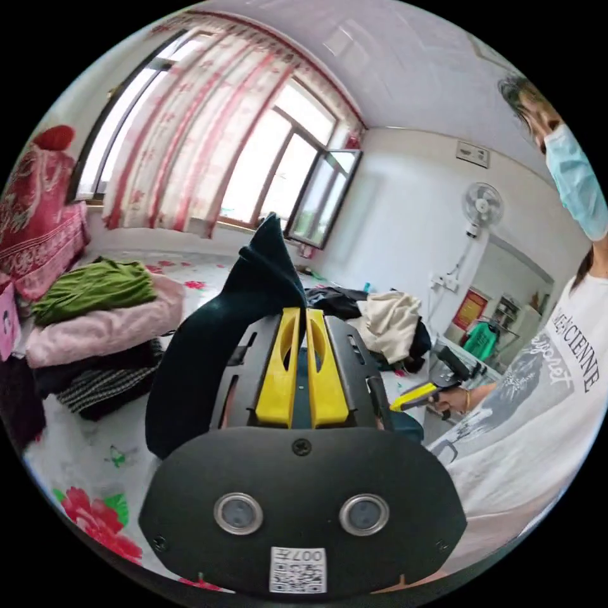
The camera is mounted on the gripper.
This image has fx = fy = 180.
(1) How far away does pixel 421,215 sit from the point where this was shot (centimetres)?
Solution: 198.3 centimetres
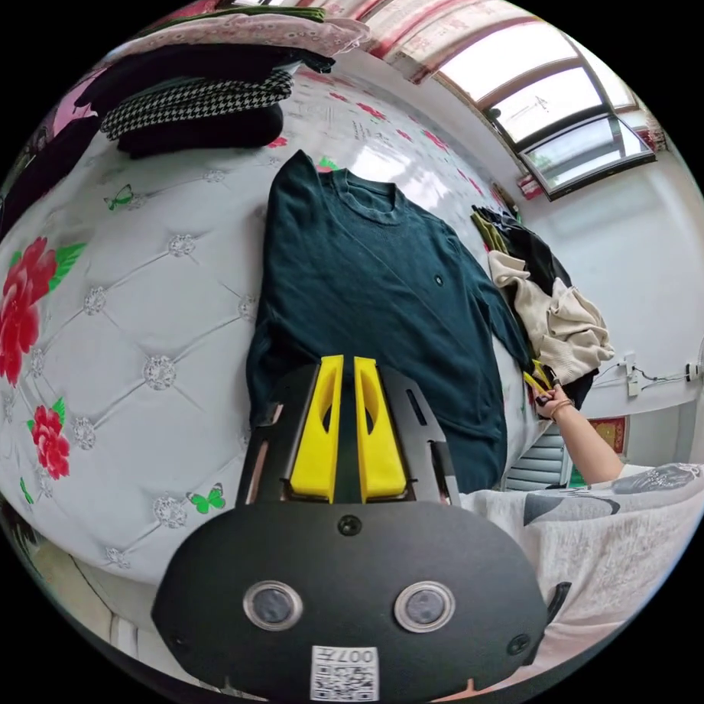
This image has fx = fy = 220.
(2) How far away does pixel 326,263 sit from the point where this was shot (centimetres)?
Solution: 30.7 centimetres
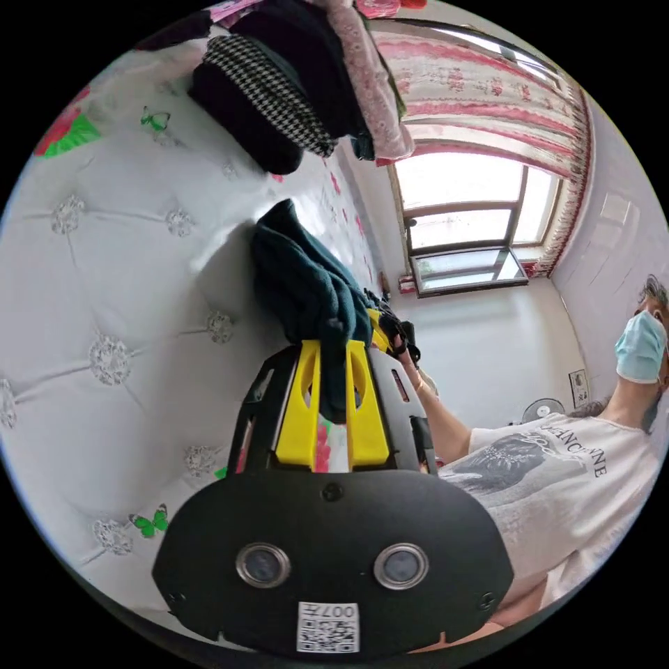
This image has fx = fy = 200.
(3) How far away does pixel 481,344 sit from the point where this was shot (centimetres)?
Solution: 223.3 centimetres
